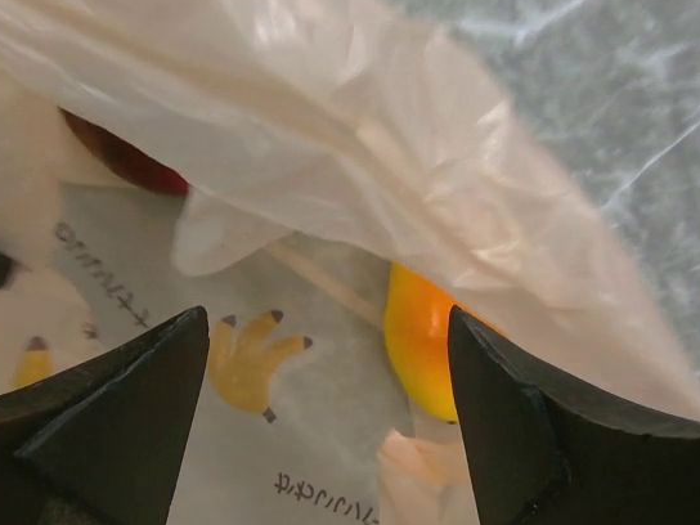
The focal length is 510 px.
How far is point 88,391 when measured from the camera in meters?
0.085

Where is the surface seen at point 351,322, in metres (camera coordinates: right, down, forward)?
(0.001, 0.035, 0.298)

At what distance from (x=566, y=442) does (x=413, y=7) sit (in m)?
0.297

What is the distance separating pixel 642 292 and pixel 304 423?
0.726 ft

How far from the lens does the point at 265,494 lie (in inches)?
11.56

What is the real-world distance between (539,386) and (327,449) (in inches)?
9.10

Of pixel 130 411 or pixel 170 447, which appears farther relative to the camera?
pixel 170 447

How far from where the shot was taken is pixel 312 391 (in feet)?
0.973

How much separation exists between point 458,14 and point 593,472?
0.306 meters

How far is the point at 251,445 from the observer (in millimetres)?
294

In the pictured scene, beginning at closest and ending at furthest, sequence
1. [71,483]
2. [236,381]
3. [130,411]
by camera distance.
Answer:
[71,483]
[130,411]
[236,381]

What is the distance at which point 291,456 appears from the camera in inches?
11.62

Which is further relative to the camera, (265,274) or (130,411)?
(265,274)

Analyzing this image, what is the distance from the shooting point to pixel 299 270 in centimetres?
29.7

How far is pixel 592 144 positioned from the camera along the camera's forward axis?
312 mm

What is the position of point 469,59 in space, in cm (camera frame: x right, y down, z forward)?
(7.2, -12.3, 30.6)

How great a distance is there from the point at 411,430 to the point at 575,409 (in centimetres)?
23.7

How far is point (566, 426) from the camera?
2.80 inches

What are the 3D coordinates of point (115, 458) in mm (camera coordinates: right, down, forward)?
(-42, 35, 90)

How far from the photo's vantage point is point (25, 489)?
0.065m

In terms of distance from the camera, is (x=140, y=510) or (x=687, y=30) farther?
(x=687, y=30)

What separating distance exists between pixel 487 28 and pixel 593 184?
0.381 feet

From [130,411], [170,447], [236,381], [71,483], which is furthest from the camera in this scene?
[236,381]
